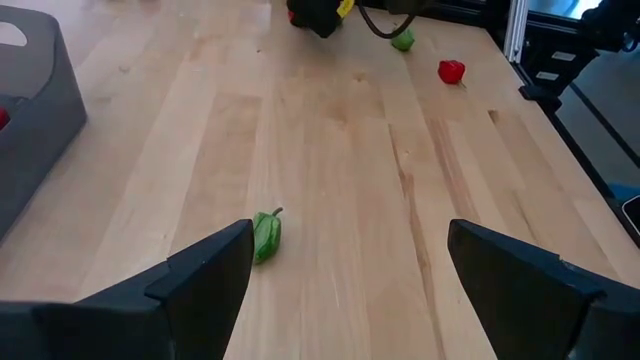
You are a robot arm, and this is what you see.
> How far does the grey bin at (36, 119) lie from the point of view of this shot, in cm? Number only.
22.5
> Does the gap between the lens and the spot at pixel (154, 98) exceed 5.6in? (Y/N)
Y
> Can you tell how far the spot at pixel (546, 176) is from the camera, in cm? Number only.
34.9
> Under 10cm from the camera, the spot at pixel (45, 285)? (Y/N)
N
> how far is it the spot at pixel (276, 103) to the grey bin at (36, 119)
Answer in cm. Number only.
19.9
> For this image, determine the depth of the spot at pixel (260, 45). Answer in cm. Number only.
41.3
